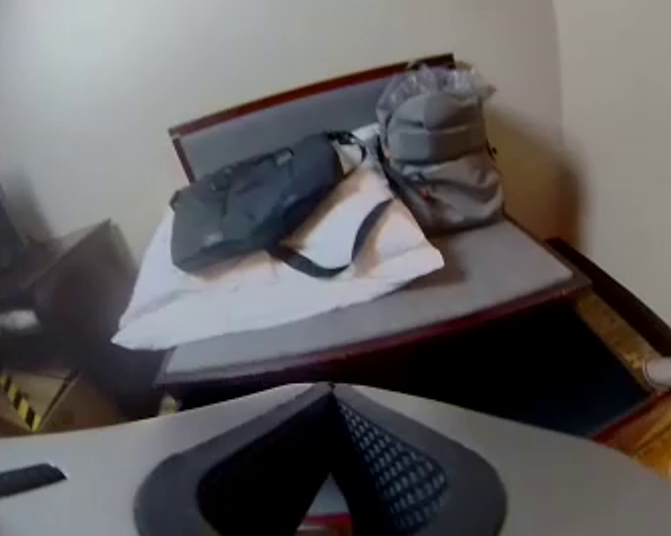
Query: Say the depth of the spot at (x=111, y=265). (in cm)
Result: About 97.9 centimeters from the camera.
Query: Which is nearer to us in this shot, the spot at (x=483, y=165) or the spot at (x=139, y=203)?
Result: The spot at (x=483, y=165) is the nearer one.
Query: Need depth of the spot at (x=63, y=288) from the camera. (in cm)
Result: 74.4 centimeters, roughly.
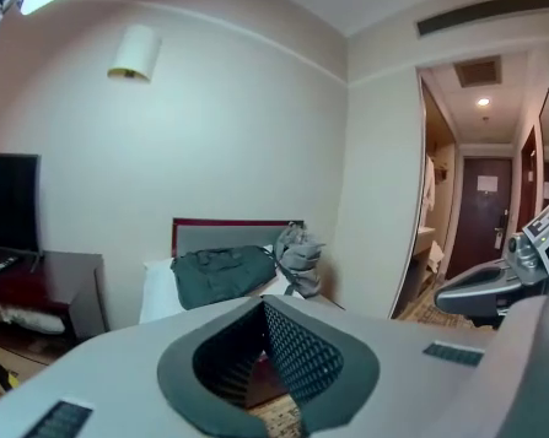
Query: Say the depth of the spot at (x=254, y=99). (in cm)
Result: About 103.1 centimeters from the camera.
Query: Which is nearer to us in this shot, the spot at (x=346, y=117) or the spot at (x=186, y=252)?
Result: The spot at (x=186, y=252) is the nearer one.
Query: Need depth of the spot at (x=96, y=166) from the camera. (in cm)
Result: 65.7 centimeters, roughly.
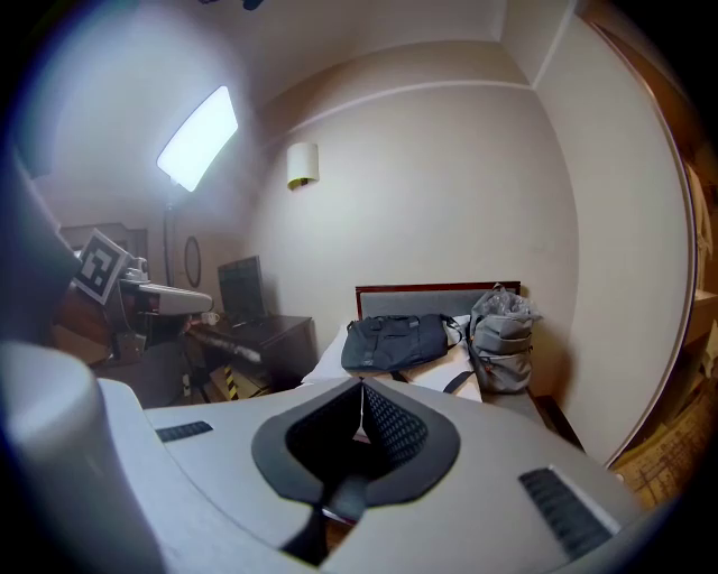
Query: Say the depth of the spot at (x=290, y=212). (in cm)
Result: About 112.2 centimeters from the camera.
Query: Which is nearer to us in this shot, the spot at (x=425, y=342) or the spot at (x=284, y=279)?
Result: The spot at (x=425, y=342) is the nearer one.
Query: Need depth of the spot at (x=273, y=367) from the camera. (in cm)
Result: 91.9 centimeters, roughly.
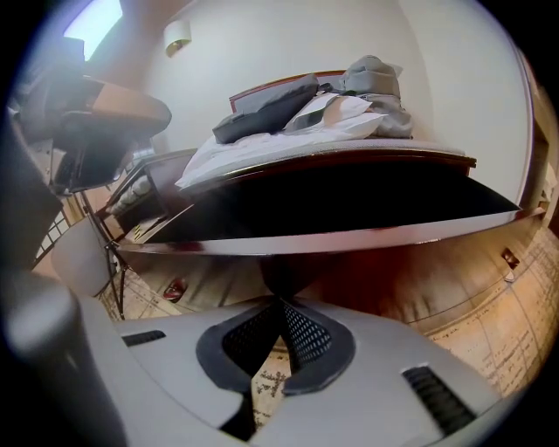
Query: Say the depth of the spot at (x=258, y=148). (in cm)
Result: About 36.4 centimeters from the camera.
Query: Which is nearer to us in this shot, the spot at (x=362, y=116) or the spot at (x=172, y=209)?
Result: The spot at (x=362, y=116) is the nearer one.
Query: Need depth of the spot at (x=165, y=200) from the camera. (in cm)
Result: 66.5 centimeters, roughly.
